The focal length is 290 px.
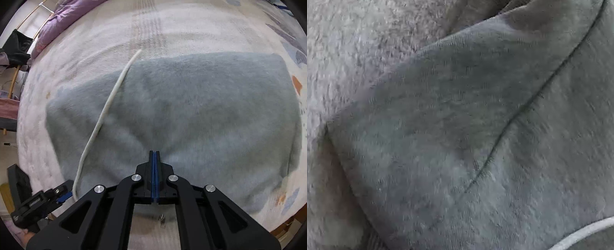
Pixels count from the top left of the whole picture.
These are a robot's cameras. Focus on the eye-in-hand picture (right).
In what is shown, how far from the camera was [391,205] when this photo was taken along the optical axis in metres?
0.103

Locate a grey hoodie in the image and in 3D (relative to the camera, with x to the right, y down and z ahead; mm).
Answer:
[502, 149], at (19, 10, 123)

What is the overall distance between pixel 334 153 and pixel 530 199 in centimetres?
9.0

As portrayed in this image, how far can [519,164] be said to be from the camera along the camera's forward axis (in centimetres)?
12.6

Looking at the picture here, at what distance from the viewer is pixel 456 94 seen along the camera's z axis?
11.4cm

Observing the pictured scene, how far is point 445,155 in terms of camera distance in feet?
0.364

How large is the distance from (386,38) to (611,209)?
0.156 meters

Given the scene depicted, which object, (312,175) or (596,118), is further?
(596,118)

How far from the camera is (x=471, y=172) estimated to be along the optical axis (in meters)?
0.115

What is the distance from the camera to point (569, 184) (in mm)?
135

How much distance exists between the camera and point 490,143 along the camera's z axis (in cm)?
11.9

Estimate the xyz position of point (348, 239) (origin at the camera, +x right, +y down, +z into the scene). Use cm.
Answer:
(-4.8, 4.7, 10.5)

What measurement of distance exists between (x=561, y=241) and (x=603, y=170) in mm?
46

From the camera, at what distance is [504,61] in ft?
0.384

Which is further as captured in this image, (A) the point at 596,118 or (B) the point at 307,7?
(A) the point at 596,118

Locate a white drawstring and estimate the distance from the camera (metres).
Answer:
[581, 237], 0.135 metres

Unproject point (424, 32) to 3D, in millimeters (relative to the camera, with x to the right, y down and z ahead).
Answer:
(-17, -48, 139)
